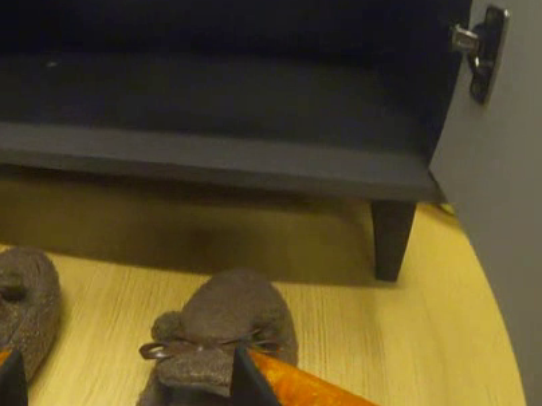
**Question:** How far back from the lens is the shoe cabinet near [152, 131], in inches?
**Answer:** 11.4 in.

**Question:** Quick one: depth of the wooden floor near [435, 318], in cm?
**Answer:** 34.0 cm.

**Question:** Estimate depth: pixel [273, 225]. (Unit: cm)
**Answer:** 40.6 cm.

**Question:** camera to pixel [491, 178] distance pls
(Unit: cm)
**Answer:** 22.0 cm.

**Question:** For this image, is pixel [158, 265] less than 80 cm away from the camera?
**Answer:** Yes.

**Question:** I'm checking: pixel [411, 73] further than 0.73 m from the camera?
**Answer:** No.

